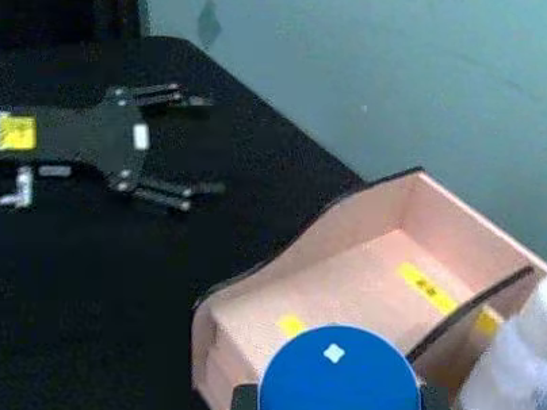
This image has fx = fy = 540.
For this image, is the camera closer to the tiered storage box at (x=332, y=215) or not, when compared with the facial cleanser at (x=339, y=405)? No.
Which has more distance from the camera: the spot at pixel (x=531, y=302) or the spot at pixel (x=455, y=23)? It would be the spot at pixel (x=455, y=23).
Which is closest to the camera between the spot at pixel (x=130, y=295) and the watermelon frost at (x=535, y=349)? Should be the watermelon frost at (x=535, y=349).
